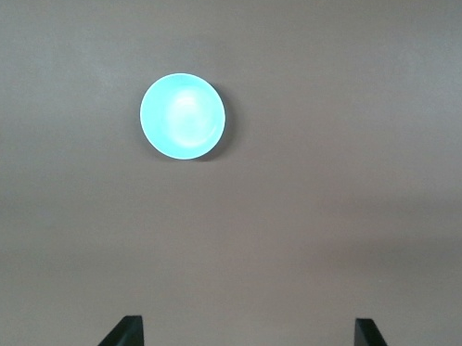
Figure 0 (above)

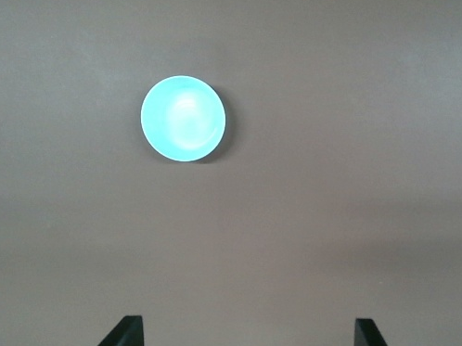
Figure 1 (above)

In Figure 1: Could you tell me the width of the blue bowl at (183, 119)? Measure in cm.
12.2

